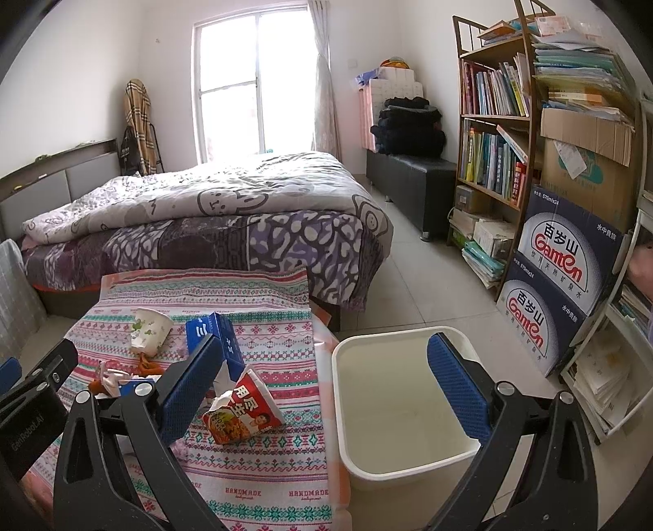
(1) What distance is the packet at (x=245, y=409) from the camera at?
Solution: Approximately 0.229 meters.
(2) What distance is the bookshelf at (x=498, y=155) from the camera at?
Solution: Approximately 0.755 meters.
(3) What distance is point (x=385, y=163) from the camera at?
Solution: Approximately 1.697 meters.
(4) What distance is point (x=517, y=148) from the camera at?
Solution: Approximately 0.597 meters.
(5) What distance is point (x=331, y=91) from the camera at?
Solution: Approximately 1.990 meters.
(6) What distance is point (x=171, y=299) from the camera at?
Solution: Approximately 0.455 meters.
